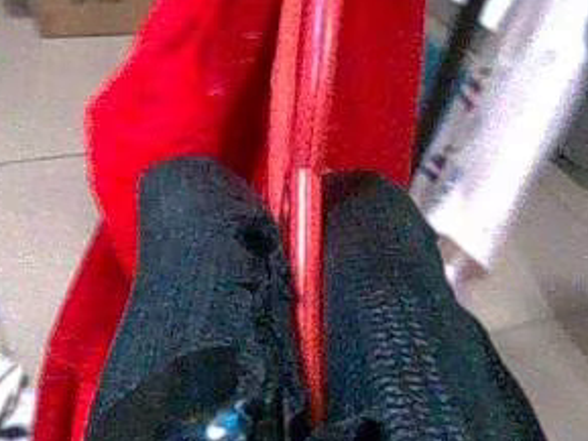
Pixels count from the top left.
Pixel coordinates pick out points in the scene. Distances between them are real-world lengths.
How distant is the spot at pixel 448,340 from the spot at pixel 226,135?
3 in
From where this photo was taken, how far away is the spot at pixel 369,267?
3 in
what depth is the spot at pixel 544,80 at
21 in
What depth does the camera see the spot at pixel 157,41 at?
5 in
